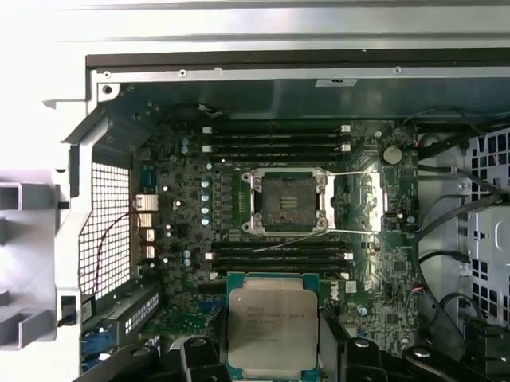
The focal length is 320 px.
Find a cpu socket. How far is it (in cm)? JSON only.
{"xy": [291, 196], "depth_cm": 35.0}
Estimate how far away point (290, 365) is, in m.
0.150
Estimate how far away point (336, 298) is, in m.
0.351
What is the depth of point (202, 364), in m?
0.096
